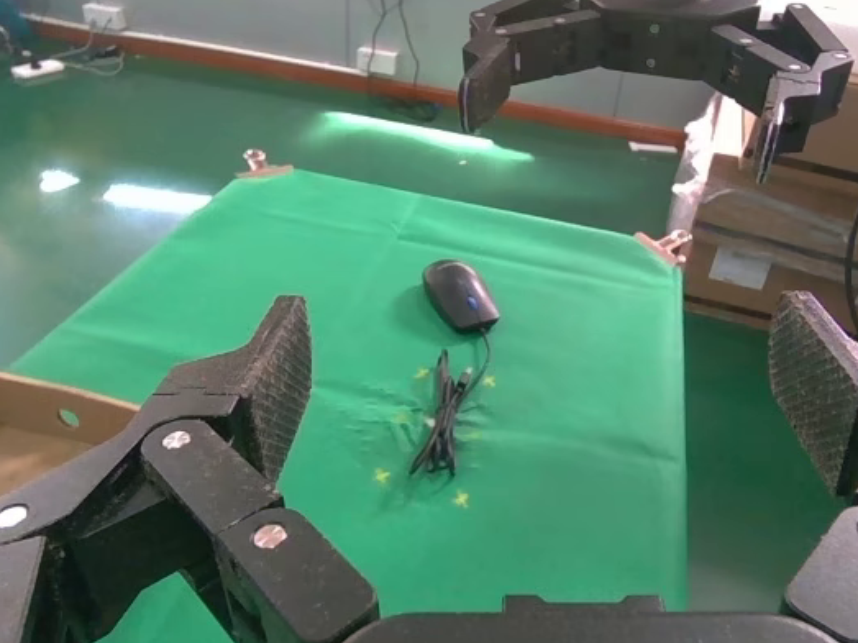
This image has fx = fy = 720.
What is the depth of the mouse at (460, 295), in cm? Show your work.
Physical size ≈ 5.9 cm
Opposite edges: (437, 312), (483, 281)
Size in the image = √((483 - 437)² + (312 - 281)²) = 55 px
Depth = focal length × physical size / size in the image = 720 × 5.9 / 55 = 77.2 cm
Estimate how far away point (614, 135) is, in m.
3.048
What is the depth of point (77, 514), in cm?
9.4
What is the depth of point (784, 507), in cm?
152.0
